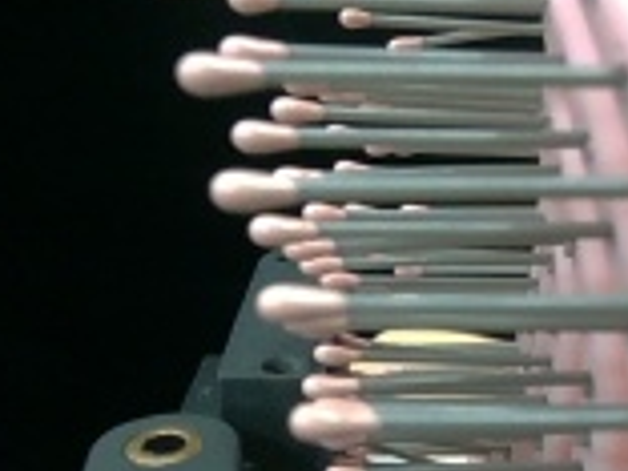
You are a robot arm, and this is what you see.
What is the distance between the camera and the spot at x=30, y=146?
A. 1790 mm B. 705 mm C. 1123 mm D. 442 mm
C.

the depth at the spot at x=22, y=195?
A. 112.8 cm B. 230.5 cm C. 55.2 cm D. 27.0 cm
A.

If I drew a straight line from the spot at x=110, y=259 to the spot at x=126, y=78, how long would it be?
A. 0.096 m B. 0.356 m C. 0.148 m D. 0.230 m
D.

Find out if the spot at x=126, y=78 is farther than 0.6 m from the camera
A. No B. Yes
B.

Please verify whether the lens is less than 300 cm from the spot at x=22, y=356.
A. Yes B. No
A.

